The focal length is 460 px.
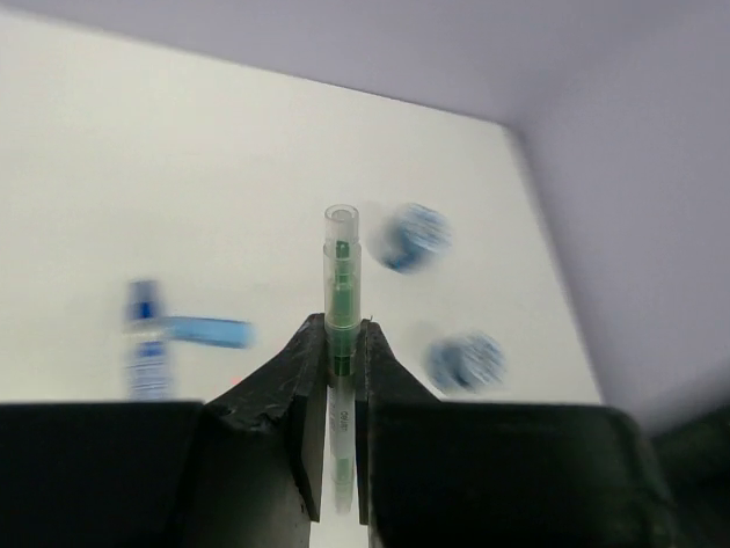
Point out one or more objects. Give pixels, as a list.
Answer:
- thin green pen (340, 268)

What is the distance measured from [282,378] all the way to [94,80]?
1.761 ft

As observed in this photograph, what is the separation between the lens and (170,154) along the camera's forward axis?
0.504 m

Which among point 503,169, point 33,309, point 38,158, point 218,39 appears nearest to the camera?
point 33,309

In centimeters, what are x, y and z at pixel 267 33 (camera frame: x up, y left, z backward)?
(30.2, 12.2, -56.7)

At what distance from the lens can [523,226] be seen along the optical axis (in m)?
0.814

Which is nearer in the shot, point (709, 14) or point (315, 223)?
point (315, 223)

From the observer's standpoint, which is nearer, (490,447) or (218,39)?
(490,447)

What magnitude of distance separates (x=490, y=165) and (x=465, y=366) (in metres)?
0.444

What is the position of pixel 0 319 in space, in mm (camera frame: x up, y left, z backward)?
(-37, 301, -370)

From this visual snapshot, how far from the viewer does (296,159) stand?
59.7cm

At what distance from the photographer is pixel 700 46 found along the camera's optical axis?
0.641 meters

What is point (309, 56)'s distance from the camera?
0.623 m

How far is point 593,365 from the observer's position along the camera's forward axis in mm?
793

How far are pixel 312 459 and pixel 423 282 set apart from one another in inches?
22.40

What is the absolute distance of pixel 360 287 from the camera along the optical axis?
57.6cm

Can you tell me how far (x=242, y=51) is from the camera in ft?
1.922

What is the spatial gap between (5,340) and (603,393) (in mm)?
833
